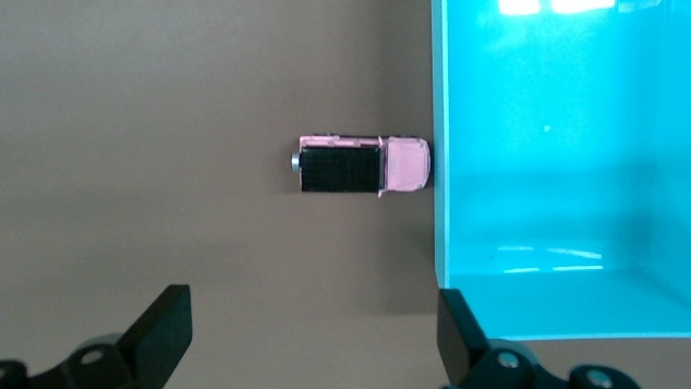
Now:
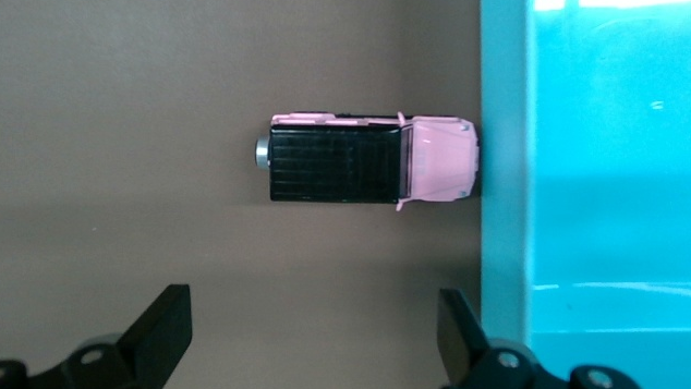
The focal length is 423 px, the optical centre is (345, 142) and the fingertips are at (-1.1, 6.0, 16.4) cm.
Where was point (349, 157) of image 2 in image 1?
[349, 166]
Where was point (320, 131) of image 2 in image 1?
[331, 149]
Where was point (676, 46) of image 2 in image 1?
[557, 91]
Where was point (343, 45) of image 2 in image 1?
[344, 90]
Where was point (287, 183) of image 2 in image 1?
[311, 181]
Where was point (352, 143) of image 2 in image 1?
[350, 157]
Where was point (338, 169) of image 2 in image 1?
[342, 173]
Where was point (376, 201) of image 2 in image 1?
[365, 191]
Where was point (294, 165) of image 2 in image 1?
[316, 170]
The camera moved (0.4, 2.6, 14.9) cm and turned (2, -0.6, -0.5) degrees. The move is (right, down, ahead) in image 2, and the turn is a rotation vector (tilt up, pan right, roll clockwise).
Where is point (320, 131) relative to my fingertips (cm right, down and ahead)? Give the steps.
In image 1: (331, 149)
Lens distortion: small
Without the rotation = (331, 149) rotated by (-2, 0.6, 0.5) degrees = (335, 164)
Shift in y = 164 - 131 = 33 px
Pixels from centre = 164 - 142 = 22 px
Depth = (focal length * move down - pixels from centre * move ahead) / shift = (423 * 2.6 - 22 * 14.9) / 33 = (1099.8 - 327.8) / 33 = 772 / 33 = 23.4 cm
Right of the camera = (x - centre x) * depth / focal length = (320 - 345) * 23.4 / 423 = -1.4 cm
Down from the camera = (y - centre y) * depth / focal length = (131 - 142) * 23.4 / 423 = -0.6 cm
From the fingertips = (right, down, depth) - fingertips = (-1.4, -0.6, 23.4) - (-1.1, 6.0, 16.4) = (-0.3, -6.6, 7.0) cm
Between the fingers? no
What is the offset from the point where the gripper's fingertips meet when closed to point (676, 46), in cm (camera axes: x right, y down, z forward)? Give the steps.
In image 1: (557, 91)
Lens distortion: small
Without the rotation = (557, 91) rotated by (-2, 0.6, 0.5) degrees = (562, 108)
Shift in x = 562 - 676 = -114 px
Pixels from centre = 562 - 345 = 217 px
Depth = (focal length * move right - pixels from centre * move ahead) / shift = (423 * 0.4 - 217 * 14.9) / (-114) = (169.2 - 3233.3) / (-114) = -3064.1 / (-114) = 26.9 cm
Right of the camera ~ 21.3 cm
Down from the camera ~ -6.2 cm
From the fingertips = (right, down, depth) - fingertips = (21.3, -6.2, 26.9) - (-1.1, 6.0, 16.4) = (22.4, -12.2, 10.5) cm
Between the fingers? no
